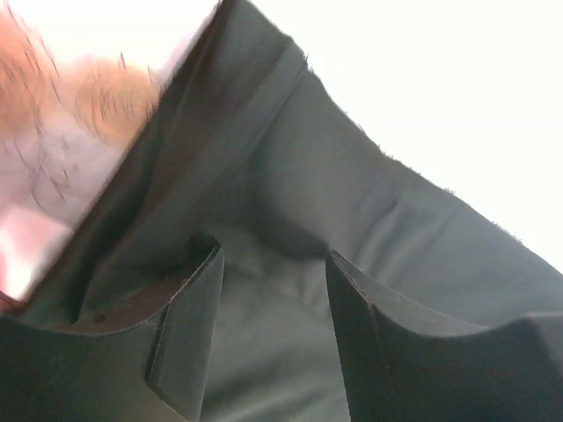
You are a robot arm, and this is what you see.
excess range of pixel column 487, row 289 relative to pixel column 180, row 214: 10.5 cm
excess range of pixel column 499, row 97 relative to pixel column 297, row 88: 4.6 cm
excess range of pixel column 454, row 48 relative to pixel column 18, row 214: 3.7 cm
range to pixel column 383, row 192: 17.4 cm
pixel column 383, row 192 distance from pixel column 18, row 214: 15.4 cm
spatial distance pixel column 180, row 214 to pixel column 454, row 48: 14.1 cm
